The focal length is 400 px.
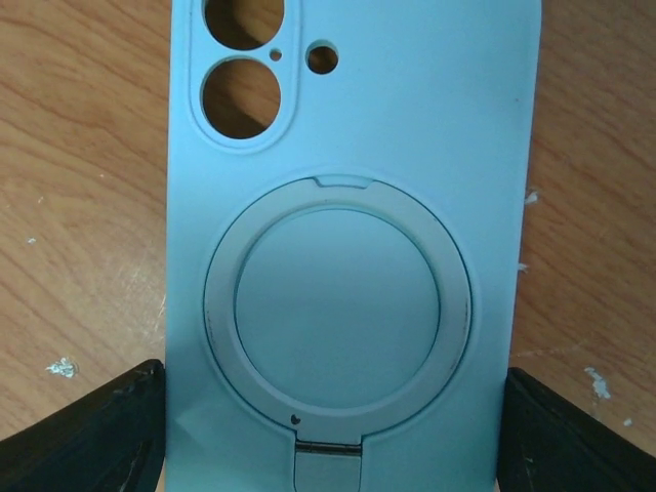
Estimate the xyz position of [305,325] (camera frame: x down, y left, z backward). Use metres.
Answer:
(0.017, 0.005, -0.085)

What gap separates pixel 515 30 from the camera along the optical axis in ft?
0.256

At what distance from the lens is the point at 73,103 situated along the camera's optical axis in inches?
3.74

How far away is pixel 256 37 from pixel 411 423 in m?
0.093

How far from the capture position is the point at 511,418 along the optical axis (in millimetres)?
82

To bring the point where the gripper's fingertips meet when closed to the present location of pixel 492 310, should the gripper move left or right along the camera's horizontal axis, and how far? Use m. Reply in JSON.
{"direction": "right", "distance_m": 0.033}

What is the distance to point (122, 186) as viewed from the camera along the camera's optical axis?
0.096 meters

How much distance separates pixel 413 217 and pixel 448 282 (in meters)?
0.015

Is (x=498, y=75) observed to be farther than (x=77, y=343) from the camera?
No

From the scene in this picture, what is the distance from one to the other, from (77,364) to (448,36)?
0.116 metres

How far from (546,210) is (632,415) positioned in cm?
5.5

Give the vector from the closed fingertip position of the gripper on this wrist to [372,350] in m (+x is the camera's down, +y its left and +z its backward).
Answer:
(-0.010, -0.008, 0.010)

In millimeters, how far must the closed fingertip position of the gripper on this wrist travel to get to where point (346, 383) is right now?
11

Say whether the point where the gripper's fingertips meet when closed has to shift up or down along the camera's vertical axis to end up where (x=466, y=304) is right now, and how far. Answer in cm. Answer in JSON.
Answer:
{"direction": "up", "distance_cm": 2.0}

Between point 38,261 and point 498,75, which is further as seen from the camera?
point 38,261

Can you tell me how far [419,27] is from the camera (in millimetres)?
79

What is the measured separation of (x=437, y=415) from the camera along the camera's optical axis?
85mm

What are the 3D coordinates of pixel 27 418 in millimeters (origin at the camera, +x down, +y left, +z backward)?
(46, 78, -104)

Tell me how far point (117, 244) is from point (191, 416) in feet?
0.147

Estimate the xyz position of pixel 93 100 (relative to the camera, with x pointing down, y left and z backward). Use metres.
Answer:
(-0.034, 0.056, -0.095)

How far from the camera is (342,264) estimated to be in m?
0.084

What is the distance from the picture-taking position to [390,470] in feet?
0.282

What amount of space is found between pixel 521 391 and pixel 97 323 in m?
0.099

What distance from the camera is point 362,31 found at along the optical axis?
80mm
